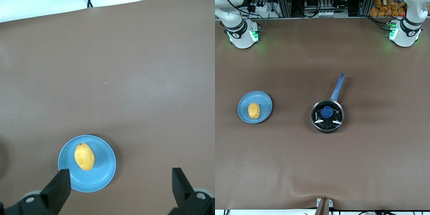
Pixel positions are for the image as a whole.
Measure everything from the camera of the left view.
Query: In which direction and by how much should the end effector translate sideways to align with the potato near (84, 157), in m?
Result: For the potato near (84, 157): 0.141 meters left.
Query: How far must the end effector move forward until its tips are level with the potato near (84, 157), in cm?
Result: About 38.5 centimeters along the axis.
